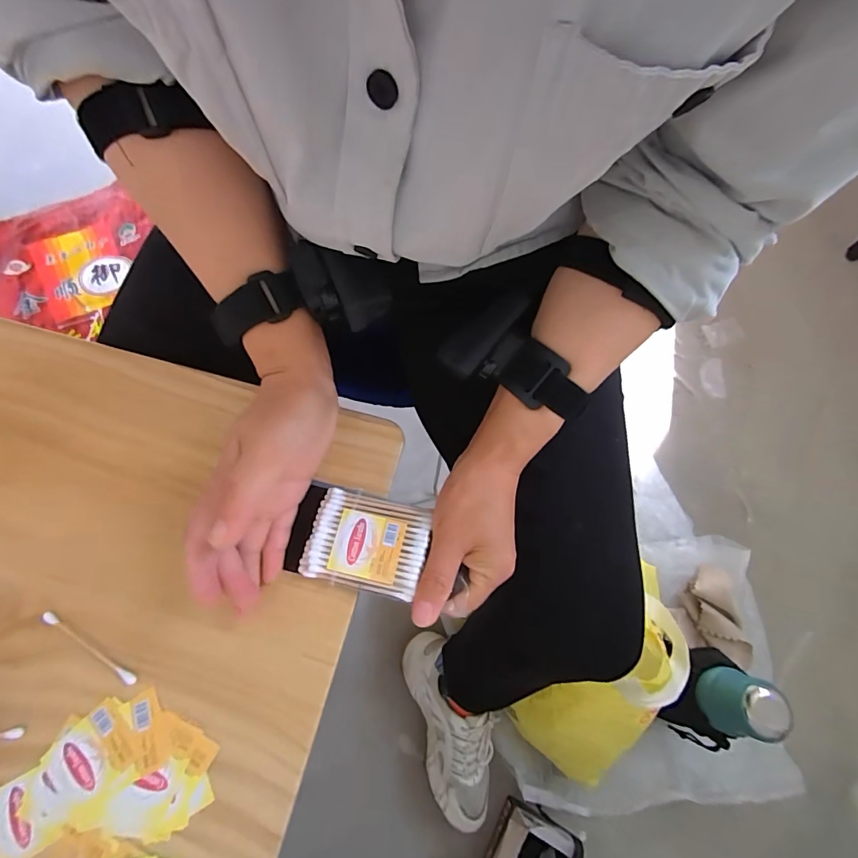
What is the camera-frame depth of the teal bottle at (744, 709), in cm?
53.4
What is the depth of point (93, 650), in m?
0.257
